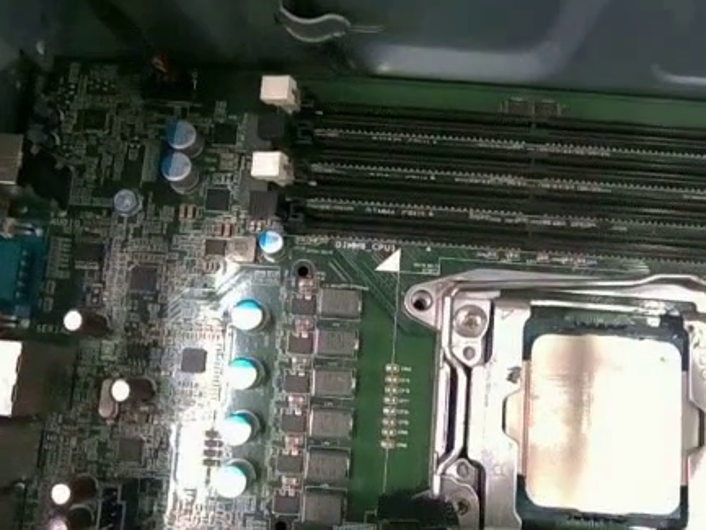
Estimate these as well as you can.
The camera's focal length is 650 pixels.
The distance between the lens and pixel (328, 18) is 16.4 cm.
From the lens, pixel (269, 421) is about 17.1 cm away.
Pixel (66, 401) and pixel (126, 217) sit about 5.2 cm from each other.
